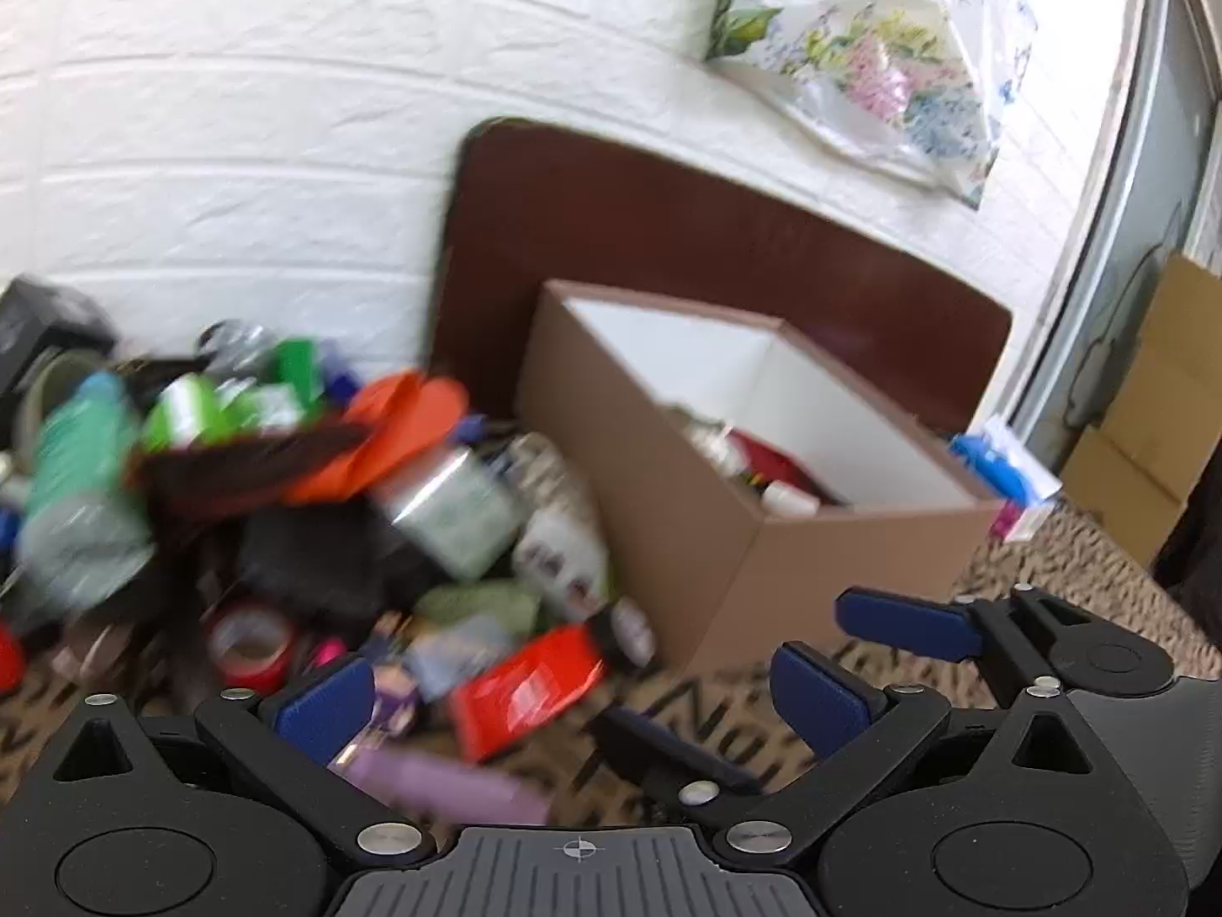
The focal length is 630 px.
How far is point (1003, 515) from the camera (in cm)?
61.6
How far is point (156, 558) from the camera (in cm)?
22.2
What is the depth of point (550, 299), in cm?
47.2
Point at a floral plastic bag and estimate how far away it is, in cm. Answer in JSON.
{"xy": [877, 61], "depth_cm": 43.1}
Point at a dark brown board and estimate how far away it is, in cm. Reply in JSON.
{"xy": [675, 219], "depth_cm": 49.8}
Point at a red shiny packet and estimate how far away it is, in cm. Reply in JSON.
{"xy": [527, 687], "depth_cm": 29.5}
